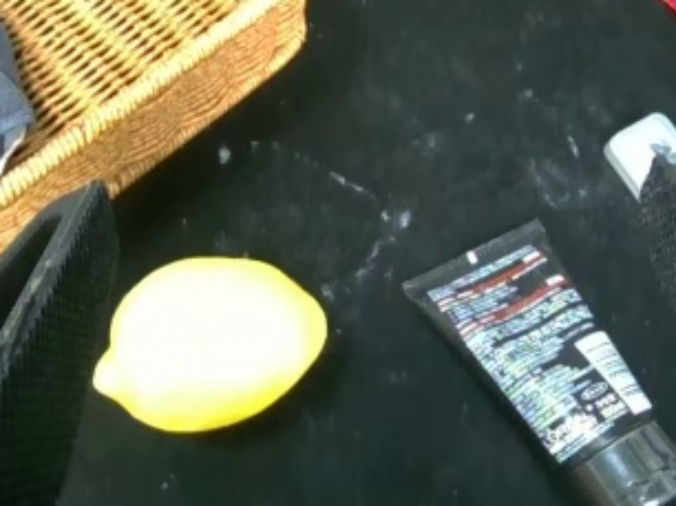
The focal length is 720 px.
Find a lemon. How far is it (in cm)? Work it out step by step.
Location: (217, 321)
Edge pixels: (140, 421), (271, 268)
Apparent size = √((271 − 140)² + (421 − 268)²) = 201 px
Actual size ≈ 7.3 cm
Distance from the camera = focal length × actual size / apparent size = 720 × 7.3 / 201 = 26.1 cm
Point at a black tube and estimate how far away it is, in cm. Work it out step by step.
Location: (502, 301)
Edge pixels: (509, 409), (612, 345)
Apparent size = √((612 − 509)² + (409 − 345)²) = 121 px
Actual size ≈ 5.2 cm
Distance from the camera = focal length × actual size / apparent size = 720 × 5.2 / 121 = 30.9 cm
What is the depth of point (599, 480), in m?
0.272
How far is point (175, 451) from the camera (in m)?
0.293
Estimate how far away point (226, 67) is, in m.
0.310
